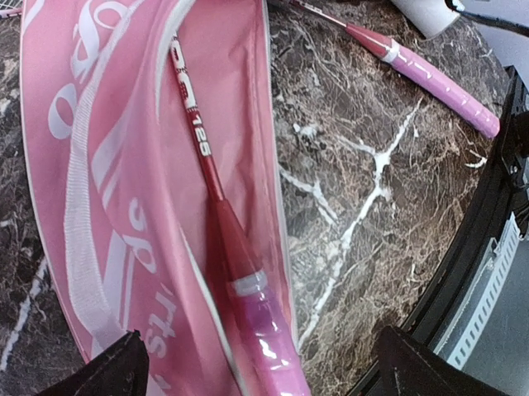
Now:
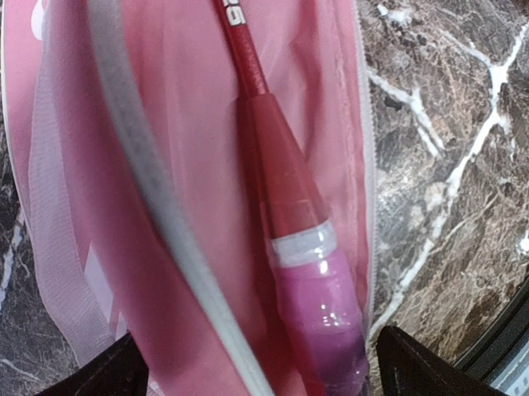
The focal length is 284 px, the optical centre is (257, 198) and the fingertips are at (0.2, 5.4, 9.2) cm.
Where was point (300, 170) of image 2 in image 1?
[245, 242]
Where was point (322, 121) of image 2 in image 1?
[255, 214]
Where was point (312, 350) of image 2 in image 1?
[260, 346]
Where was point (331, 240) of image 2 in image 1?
[264, 280]
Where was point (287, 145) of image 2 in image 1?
[236, 229]
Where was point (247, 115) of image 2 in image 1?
[212, 211]
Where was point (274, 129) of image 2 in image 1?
[228, 221]
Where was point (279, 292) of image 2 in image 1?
[237, 311]
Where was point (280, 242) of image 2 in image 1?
[235, 283]
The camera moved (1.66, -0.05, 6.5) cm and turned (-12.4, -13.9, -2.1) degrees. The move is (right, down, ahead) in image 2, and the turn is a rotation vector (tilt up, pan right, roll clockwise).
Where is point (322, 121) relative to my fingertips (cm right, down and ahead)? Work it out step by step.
In image 1: (255, 214)
Lens distortion: too large to triangulate
Estimated depth ≈ 10.2 cm
Right of the camera ≈ 2.5 cm
Down from the camera ≈ -2.9 cm
From the fingertips = (right, down, depth) - fingertips = (2.5, -2.9, 10.2) - (0.2, 5.4, 9.2) = (2.3, -8.3, 1.0) cm
Between the fingers? no
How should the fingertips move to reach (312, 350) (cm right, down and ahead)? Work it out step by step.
In image 1: (260, 346)
Lens distortion: large, but it mostly cancels out here
With the camera's turn undone = (260, 346) rotated by (12.4, 13.9, 2.1) degrees = (323, 279)
Shift in y = 279 - 350 = -71 px
Pixels from centre = 279 - 198 = 81 px
Depth = (focal length · move down - pixels from centre · move ahead) / shift = (284 · (-0.05) - 81 · 6.5) / (-71) = (-14.2 - 526.5) / (-71) = -540.7 / (-71) = 7.6 cm
Right of the camera ≈ 1.7 cm
Down from the camera ≈ 4.6 cm
From the fingertips = (right, down, depth) - fingertips = (1.7, 4.6, 7.6) - (0.2, 5.4, 9.2) = (1.5, -0.8, -1.6) cm
Between the fingers? maybe
